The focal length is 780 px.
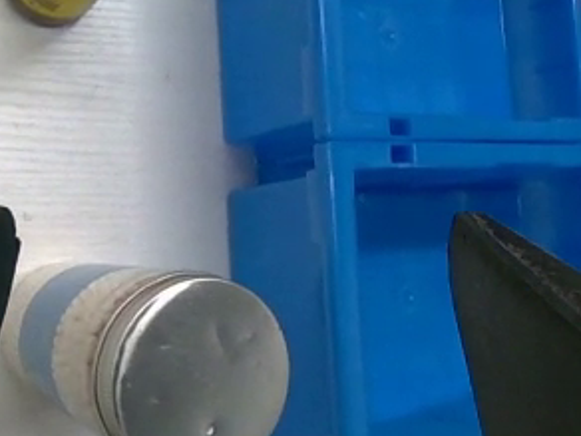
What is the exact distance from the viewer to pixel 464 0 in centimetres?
48.8

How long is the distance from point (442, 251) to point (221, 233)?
144 mm

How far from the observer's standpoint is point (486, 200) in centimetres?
48.8

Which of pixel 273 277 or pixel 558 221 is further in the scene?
pixel 558 221

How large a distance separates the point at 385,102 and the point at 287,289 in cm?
15.7

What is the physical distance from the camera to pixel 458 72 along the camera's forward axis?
482 mm

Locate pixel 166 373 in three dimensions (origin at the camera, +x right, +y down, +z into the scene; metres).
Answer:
(-0.034, 0.042, 0.219)

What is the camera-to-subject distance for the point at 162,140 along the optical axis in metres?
0.382

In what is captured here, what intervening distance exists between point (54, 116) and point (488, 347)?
275 mm

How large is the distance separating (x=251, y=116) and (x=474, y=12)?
20.0 centimetres

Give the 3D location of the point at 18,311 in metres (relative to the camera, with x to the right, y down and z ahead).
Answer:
(-0.108, 0.037, 0.309)

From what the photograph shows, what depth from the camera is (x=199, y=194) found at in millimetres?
392

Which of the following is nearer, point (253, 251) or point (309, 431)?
point (309, 431)

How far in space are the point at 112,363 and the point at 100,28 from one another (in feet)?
0.679

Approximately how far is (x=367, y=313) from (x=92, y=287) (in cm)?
22.2

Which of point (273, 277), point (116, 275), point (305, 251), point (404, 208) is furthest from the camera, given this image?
point (404, 208)

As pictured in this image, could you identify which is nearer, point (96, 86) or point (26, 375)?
point (26, 375)

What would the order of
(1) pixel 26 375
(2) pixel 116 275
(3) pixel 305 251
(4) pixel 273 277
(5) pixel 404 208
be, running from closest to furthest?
(2) pixel 116 275
(1) pixel 26 375
(3) pixel 305 251
(4) pixel 273 277
(5) pixel 404 208

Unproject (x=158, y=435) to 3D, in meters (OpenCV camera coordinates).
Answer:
(-0.036, 0.059, 0.218)

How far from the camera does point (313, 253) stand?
1.041ft

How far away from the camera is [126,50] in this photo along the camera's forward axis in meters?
0.374

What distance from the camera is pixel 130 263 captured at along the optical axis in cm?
37.2

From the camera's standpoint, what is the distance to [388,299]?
0.448 m
